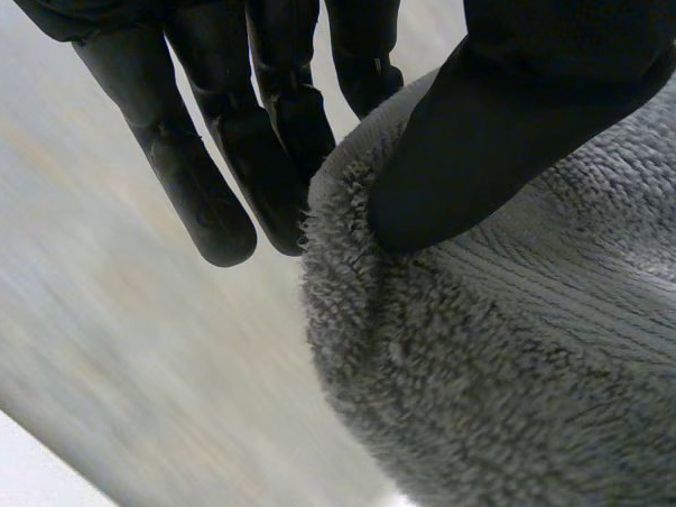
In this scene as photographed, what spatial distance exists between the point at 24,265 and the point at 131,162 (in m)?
0.162

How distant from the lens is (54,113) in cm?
48.7

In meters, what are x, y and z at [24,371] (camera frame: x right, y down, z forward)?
(-0.345, 0.130, 0.484)

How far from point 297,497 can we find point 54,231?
1.383 feet

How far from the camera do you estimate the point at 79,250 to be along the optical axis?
493 mm

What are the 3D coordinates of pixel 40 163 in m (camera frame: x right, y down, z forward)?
(-0.326, -0.099, 0.486)

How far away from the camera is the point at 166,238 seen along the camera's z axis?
50.9cm

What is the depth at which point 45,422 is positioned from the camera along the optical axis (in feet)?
1.589

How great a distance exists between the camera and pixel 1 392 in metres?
0.479

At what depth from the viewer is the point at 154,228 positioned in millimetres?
506

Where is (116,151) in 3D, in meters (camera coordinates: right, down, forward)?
(-0.250, -0.114, 0.499)

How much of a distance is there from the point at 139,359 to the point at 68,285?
0.372 feet

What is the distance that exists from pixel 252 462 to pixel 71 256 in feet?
1.044

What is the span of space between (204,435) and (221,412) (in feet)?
0.109

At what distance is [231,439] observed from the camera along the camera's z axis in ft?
1.714

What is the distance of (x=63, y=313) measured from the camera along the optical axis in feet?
1.612

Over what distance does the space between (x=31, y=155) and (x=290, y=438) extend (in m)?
0.436

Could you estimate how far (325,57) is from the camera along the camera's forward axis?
0.538 metres
